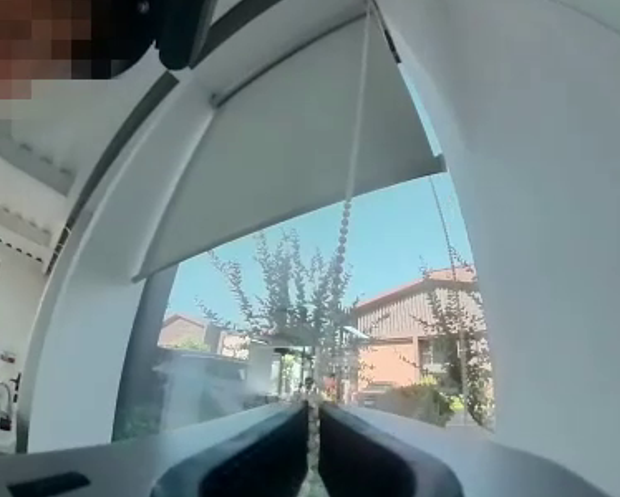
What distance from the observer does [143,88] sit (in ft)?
3.613

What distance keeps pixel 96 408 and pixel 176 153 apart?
0.815 metres

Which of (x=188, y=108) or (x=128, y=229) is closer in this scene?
(x=128, y=229)

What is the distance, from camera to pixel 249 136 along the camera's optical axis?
0.598m

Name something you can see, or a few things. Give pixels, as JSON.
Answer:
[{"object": "roller blind", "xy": [284, 156]}]

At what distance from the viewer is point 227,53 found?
90.4 centimetres

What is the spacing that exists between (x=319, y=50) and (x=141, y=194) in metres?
0.703

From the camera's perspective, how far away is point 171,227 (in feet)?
1.999

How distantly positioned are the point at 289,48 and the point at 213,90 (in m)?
0.393

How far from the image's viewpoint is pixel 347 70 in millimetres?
507

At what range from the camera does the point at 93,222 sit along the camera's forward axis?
541 millimetres

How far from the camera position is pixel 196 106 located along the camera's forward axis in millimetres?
940

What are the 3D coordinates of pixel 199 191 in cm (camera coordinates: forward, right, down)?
(60.8, -27.9, -14.9)

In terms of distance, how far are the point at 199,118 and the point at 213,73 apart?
0.774 feet

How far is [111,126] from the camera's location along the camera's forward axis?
128.3cm

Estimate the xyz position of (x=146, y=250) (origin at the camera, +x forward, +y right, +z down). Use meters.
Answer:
(0.646, -0.465, -0.002)
